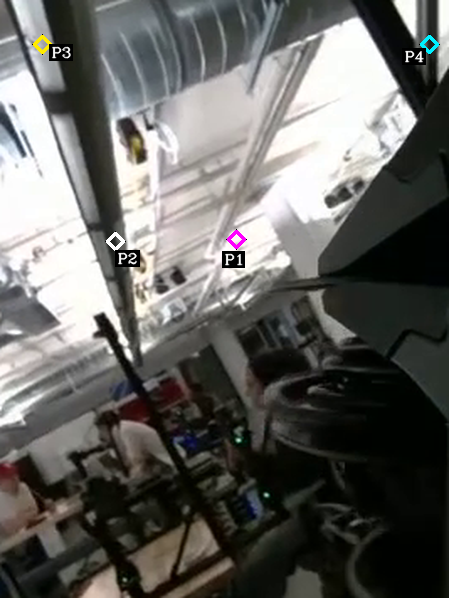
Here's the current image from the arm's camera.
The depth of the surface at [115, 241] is 3.3 m.
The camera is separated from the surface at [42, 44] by 1.5 m.
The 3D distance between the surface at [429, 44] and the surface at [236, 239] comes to 4.6 m.
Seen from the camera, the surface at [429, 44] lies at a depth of 0.6 m.
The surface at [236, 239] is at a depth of 5.2 m.
